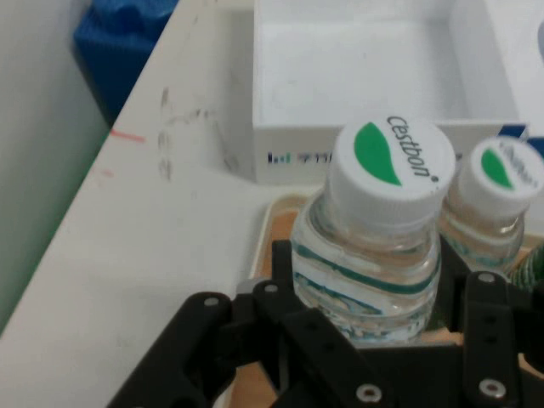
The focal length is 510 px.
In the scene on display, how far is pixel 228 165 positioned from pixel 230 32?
16.3 centimetres

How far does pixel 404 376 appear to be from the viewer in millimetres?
110

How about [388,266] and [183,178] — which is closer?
[388,266]

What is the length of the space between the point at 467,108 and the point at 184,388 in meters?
0.43

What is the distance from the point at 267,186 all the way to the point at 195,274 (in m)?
0.10

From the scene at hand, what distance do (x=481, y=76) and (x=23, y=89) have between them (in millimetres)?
471

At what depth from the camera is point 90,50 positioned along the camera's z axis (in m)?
0.63

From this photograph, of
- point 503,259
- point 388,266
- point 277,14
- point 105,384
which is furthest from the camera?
point 277,14

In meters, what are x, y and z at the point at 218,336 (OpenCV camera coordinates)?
(-0.014, 0.035, 0.135)

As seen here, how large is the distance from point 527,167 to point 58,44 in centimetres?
56.4

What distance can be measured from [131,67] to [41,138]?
13.8cm

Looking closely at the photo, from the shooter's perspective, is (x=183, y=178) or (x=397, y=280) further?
(x=183, y=178)

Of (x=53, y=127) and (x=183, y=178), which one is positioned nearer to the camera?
(x=183, y=178)

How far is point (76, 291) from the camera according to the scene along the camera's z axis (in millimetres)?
385

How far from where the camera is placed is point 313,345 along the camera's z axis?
4.35 inches

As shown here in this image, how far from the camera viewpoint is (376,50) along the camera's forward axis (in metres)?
0.51

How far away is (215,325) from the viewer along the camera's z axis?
13.3 centimetres

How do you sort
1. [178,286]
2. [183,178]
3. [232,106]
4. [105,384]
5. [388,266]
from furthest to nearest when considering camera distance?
[232,106] → [183,178] → [178,286] → [105,384] → [388,266]

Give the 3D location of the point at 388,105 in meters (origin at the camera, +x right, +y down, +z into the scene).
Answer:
(0.107, -0.090, 0.473)

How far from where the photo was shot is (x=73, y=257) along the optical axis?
39.9 centimetres

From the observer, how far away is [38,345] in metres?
0.36

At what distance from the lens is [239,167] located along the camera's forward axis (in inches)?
17.37

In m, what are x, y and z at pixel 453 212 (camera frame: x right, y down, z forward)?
(0.081, 0.004, 0.231)
